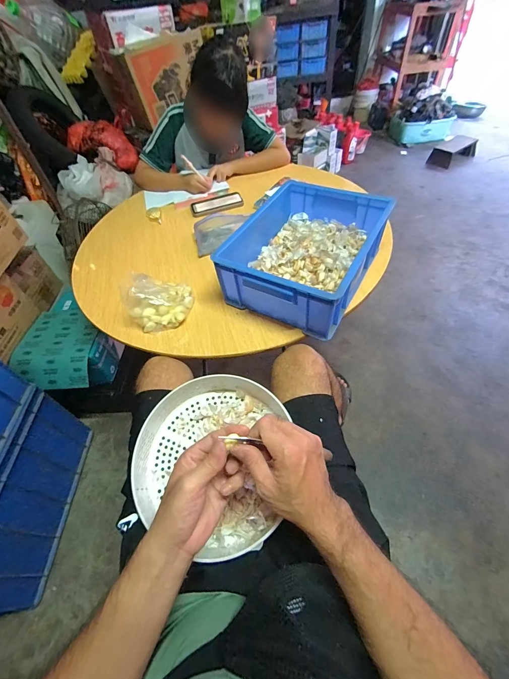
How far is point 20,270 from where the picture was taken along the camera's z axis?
0.951 m

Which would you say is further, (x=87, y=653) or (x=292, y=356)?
(x=292, y=356)

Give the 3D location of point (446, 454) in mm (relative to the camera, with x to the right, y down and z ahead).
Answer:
(610, 365, 918)

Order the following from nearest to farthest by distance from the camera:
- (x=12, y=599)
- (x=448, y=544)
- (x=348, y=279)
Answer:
(x=348, y=279) < (x=12, y=599) < (x=448, y=544)

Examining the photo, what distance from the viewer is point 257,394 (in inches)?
19.78

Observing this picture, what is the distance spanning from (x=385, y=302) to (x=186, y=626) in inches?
53.29

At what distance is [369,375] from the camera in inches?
42.47

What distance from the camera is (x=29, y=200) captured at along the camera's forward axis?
1331 millimetres

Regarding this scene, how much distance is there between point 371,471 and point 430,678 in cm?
69.4

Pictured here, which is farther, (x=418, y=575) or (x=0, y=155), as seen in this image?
(x=0, y=155)

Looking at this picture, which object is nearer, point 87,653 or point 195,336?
point 87,653

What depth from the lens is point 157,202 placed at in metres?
1.004

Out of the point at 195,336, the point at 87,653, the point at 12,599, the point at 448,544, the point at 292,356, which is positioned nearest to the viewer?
the point at 87,653

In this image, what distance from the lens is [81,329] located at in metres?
0.879

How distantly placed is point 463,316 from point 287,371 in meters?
1.164

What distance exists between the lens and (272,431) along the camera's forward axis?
12.33 inches

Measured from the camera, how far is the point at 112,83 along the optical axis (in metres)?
1.515

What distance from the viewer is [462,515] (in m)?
0.820

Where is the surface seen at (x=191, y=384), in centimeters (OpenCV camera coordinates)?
(-10.4, 7.4, 47.6)

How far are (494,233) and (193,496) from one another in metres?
2.183

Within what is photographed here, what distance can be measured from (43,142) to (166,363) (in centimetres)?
160.2

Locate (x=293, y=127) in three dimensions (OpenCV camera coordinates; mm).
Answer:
(300, -1627, 2221)

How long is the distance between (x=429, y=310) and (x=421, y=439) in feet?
2.096
